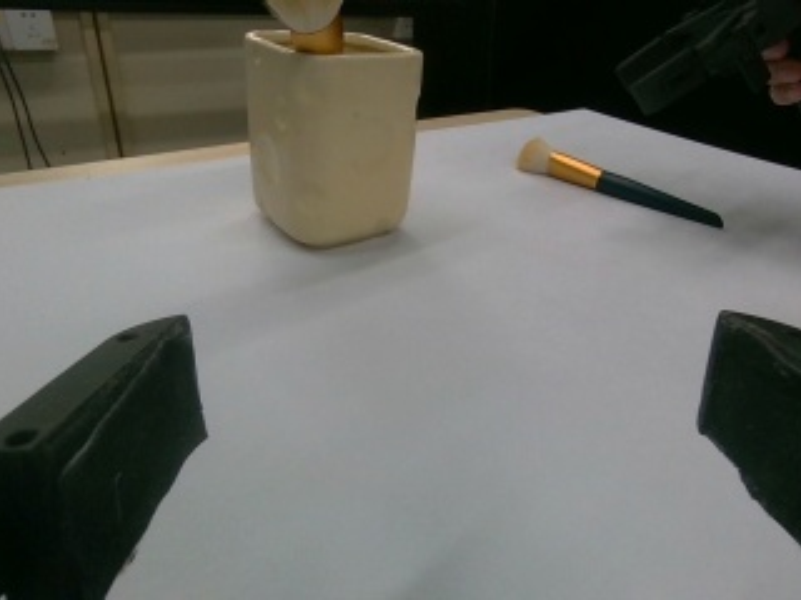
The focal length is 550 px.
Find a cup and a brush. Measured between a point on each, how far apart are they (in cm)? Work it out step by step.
Cup: pixel (334, 131), depth ≈ 28.3 cm
Brush: pixel (619, 188), depth ≈ 43.6 cm
Gap across the image ≈ 21.2 cm
Depth gap = 43.6 - 28.3 = 15.3 cm
Straight-line distance = √(gap across the image² + depth gap²) = √(21.2² + 15.3²) = 26.1 cm
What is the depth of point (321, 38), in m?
0.259
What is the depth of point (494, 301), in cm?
29.2
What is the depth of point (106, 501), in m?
0.067
